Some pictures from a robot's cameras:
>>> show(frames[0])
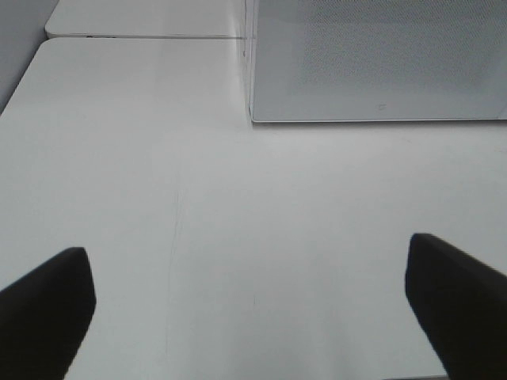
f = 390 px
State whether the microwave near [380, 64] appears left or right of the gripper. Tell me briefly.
Going by the photo, right.
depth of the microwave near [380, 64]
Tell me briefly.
486 mm or so.
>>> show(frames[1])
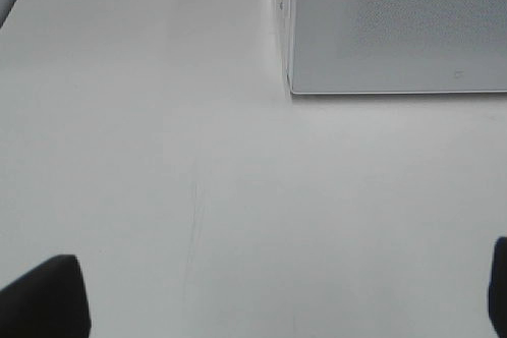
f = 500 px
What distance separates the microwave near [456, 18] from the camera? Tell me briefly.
Maybe 484 mm.
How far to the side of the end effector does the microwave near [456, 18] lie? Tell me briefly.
164 mm to the right, more or less.
